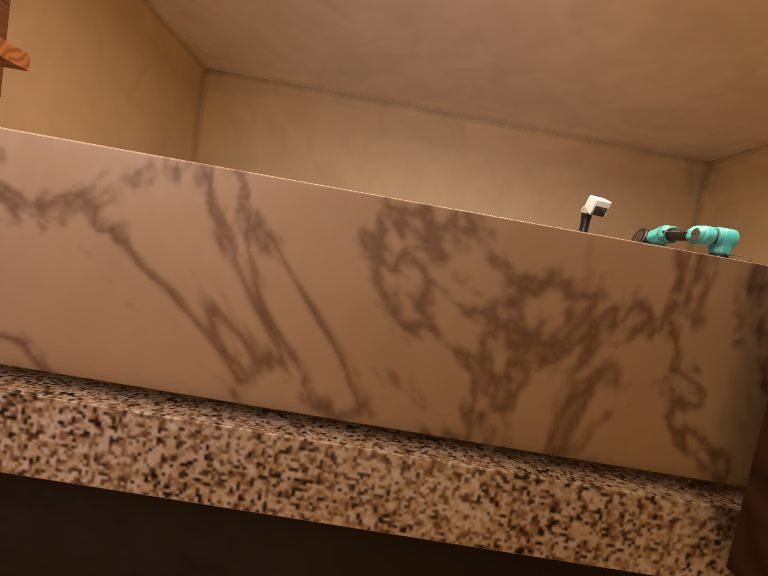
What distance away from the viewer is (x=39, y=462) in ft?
1.218

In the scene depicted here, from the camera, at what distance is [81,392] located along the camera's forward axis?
1.272 feet

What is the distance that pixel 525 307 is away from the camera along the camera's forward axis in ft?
1.304

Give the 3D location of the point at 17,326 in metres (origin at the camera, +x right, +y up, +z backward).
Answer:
(-0.362, -0.038, -0.392)

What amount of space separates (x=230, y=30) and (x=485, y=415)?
4106 millimetres

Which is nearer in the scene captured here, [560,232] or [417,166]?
[560,232]

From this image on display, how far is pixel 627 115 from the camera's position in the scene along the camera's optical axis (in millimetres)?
3719

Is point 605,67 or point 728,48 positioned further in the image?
point 605,67

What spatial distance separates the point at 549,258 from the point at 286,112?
180.41 inches

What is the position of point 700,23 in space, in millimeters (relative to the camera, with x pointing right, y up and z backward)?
(1906, 1593, -2387)

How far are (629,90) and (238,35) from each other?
3375 mm

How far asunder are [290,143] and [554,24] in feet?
9.191

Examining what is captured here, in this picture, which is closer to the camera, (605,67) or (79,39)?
(79,39)

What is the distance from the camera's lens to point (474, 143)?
14.512ft

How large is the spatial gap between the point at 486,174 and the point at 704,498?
4396 millimetres

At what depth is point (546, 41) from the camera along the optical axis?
282.1 cm

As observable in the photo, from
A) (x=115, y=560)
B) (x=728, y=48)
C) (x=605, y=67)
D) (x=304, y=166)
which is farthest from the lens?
(x=304, y=166)

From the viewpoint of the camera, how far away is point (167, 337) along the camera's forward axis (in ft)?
1.295

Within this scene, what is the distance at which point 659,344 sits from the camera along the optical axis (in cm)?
40.2

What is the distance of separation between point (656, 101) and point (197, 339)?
4225 mm

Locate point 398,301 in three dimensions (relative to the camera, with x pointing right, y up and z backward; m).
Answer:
(0.014, -0.013, -0.395)

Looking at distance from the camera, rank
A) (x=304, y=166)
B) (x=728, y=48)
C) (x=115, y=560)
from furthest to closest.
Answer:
(x=304, y=166), (x=728, y=48), (x=115, y=560)

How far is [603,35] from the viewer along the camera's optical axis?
2.650 meters
